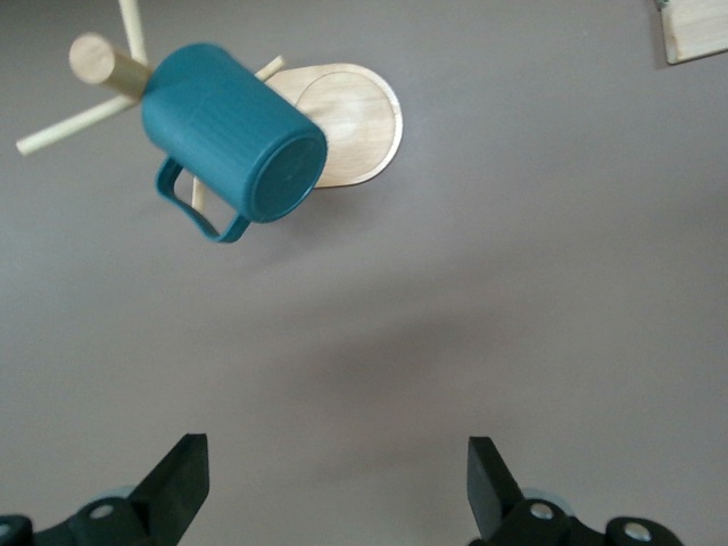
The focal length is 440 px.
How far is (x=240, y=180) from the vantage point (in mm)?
262

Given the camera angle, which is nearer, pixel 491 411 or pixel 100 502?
pixel 100 502

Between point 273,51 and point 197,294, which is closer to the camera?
point 273,51

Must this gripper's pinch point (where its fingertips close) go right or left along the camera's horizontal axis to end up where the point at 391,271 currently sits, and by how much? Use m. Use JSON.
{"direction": "right", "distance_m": 0.040}

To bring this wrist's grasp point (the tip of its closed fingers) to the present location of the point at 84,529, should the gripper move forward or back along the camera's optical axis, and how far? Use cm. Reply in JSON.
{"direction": "back", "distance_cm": 6.7}

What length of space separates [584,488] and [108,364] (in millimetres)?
656

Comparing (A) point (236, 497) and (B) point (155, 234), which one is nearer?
(B) point (155, 234)

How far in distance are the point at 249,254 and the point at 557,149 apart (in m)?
0.391

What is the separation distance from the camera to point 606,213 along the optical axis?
529 mm

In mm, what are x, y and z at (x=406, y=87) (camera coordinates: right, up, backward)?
(45, 221, -508)

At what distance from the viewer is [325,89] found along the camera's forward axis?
505mm

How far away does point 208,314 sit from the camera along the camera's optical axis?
21.98 inches

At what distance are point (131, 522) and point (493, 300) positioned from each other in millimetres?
498

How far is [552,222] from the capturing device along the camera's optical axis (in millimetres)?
532

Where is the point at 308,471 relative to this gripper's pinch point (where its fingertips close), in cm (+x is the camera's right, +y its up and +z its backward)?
(-6.9, -20.0, -43.1)

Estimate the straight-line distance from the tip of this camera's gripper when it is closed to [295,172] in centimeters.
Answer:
18.5

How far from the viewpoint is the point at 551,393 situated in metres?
0.571

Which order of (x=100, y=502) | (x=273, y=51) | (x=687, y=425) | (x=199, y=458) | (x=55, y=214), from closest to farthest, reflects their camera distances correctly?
(x=100, y=502) < (x=199, y=458) < (x=273, y=51) < (x=55, y=214) < (x=687, y=425)

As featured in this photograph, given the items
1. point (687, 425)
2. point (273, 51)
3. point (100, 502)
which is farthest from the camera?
point (687, 425)

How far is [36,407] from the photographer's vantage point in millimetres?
582

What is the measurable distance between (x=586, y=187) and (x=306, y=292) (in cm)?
36.2

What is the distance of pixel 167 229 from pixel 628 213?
562mm

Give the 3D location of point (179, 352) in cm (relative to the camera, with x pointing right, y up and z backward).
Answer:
(-24.3, -9.6, -56.7)

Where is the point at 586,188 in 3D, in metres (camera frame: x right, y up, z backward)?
(0.262, 0.108, -0.525)

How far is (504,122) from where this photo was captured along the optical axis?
0.513 meters

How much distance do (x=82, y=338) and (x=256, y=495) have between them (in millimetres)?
311

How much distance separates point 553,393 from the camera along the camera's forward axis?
0.571 metres
